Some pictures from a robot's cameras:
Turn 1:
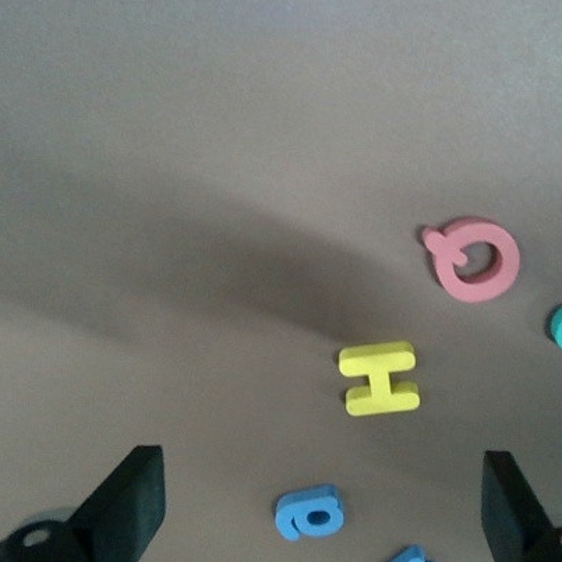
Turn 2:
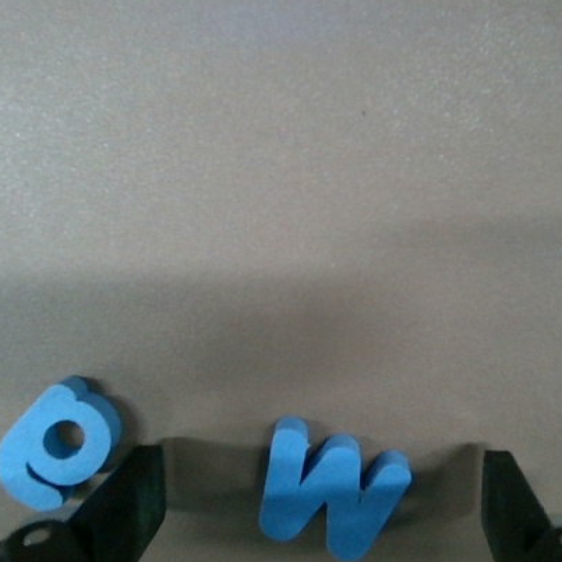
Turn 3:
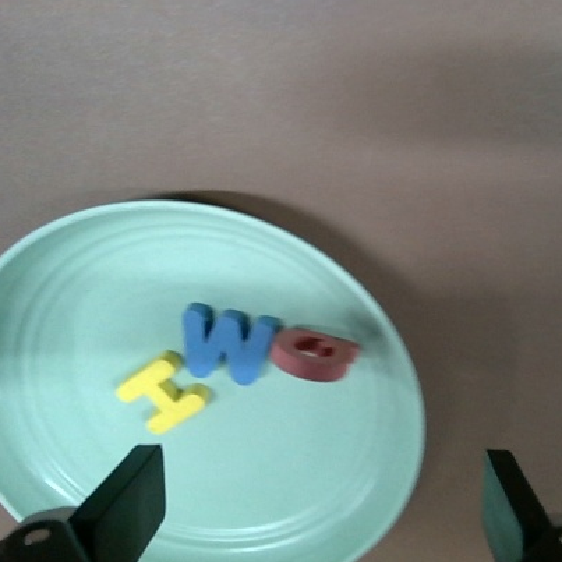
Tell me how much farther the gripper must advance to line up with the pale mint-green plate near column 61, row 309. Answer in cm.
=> 7.4 cm.
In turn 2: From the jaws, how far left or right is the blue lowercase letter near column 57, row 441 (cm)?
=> Left: 6.9 cm.
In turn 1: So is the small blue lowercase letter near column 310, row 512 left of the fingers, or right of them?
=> Left.
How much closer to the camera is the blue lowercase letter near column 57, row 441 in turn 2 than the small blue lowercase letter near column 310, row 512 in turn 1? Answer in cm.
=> 12.0 cm.
